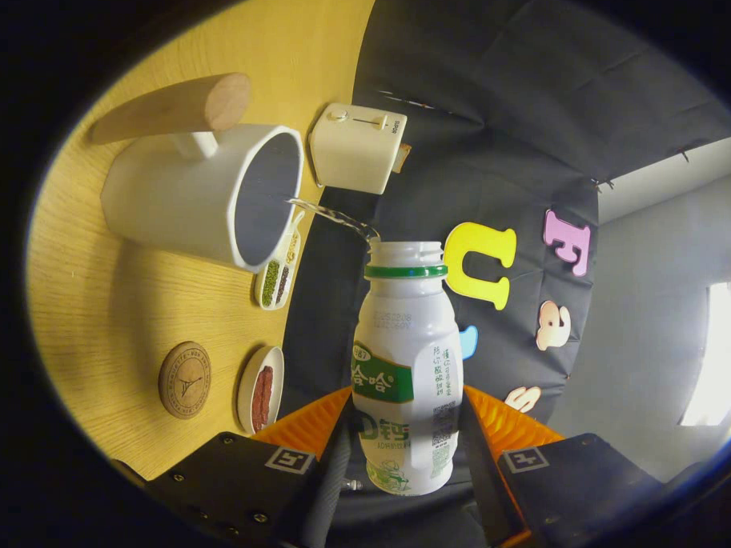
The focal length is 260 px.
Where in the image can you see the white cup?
(201, 196)

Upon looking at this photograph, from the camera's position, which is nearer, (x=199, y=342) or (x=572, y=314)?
(x=199, y=342)

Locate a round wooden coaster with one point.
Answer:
(184, 381)

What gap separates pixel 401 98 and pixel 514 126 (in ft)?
1.901

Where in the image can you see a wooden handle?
[173, 108]

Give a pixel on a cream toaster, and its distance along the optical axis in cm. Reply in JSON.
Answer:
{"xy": [357, 148], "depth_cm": 45.2}

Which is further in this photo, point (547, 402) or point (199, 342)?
point (547, 402)

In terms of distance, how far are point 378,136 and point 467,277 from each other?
2.279ft

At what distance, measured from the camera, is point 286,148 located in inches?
5.17

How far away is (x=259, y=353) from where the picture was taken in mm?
415

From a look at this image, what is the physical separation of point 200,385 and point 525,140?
1615 millimetres

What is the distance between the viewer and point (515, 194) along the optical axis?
1.054m

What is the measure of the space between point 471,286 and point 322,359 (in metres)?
0.616

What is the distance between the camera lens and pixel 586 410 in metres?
1.211

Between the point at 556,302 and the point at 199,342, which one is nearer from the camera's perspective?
the point at 199,342

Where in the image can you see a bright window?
(725, 352)

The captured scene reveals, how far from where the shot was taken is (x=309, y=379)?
78.7 centimetres

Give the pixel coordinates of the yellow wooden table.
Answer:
(101,309)

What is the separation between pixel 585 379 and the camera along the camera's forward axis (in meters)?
1.379

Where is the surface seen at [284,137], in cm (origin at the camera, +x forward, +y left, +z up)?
(11.9, 4.7, 8.3)

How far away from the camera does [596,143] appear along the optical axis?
79.9 centimetres

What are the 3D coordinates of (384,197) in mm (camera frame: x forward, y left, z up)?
(936, -63, 327)

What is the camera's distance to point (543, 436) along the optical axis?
2.58 inches
